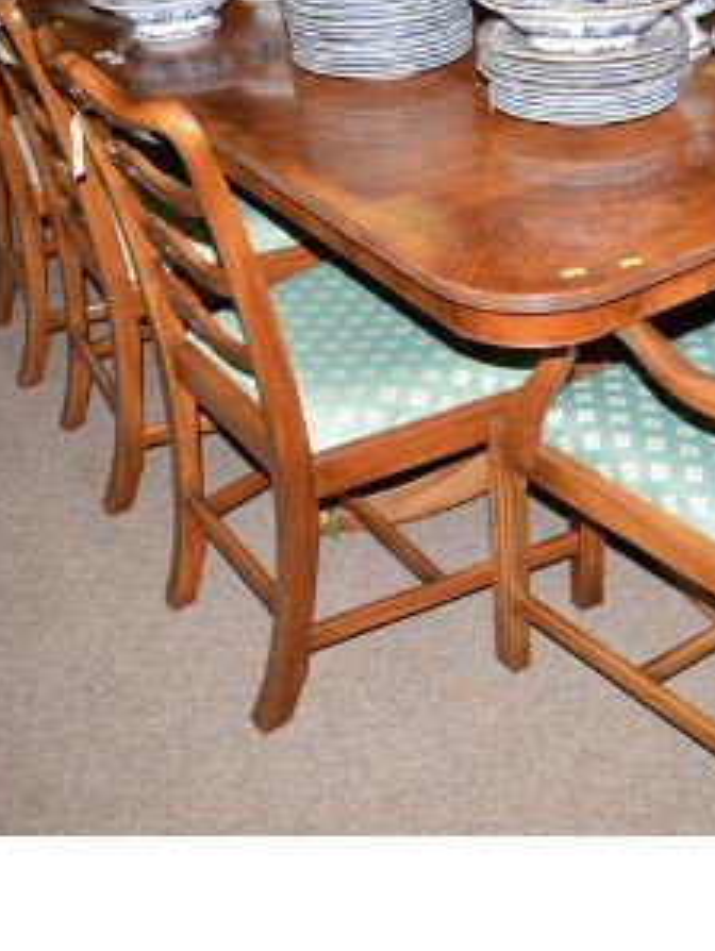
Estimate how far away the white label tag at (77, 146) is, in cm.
165.4
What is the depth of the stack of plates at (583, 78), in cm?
144.2
